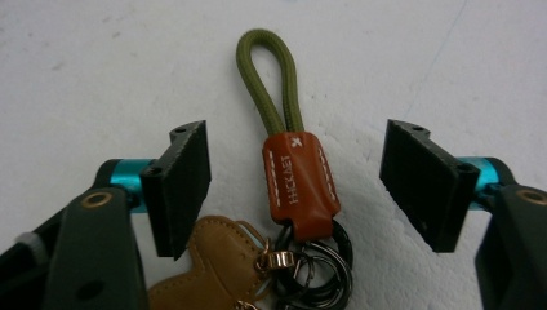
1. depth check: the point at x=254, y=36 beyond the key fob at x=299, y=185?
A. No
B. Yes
B
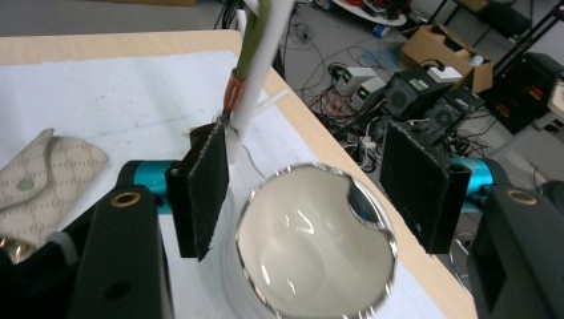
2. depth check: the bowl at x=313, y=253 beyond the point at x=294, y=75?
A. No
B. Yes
A
